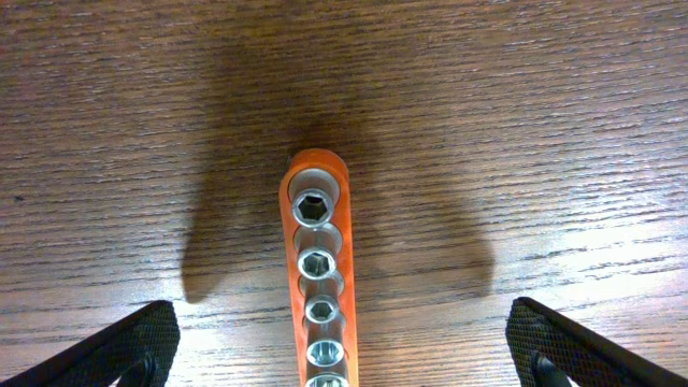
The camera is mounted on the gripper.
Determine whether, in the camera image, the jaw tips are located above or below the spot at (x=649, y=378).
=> The jaw tips appear above the spot at (x=649, y=378) in the camera image.
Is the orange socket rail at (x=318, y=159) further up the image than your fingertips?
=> Yes.
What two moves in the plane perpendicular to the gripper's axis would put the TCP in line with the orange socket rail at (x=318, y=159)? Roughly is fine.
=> Shift it 0 centimetres to the left and 4 centimetres up.
